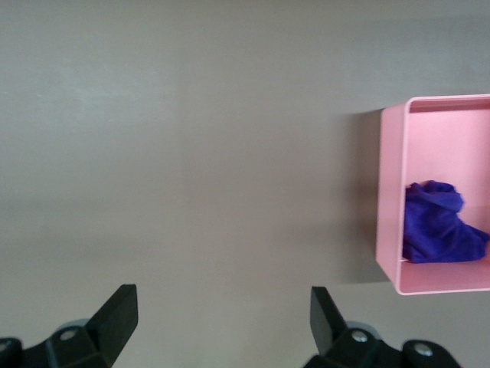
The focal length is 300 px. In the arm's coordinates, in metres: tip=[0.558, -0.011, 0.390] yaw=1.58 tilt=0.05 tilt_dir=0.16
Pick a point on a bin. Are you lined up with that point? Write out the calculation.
Bin: pixel (390, 230)
Going straight down, the gripper lands at: (237, 182)
Error right in the image ≈ 0.266 m
Error up in the image ≈ -0.079 m
Image right, in the arm's axes = (cos(yaw), sin(yaw)) = (cos(1.58), sin(1.58)) = (-0.009, 1.000)
Image up, in the arm's axes = (-sin(yaw), cos(yaw)) = (-1.000, -0.009)
Move = error right * image right + error up * image up = 0.266 * (-0.009, 1.000) + (-0.079) * (-1.000, -0.009) = (0.077, 0.267) m
Target = tip + move = (0.558, -0.011) + (0.077, 0.267) = (0.635, 0.256) m
Length of the move = sqrt(0.077^2 + 0.267^2) = 0.278 m
Lined up (within 0.02 m)? 0.278 >= 0.02, so no
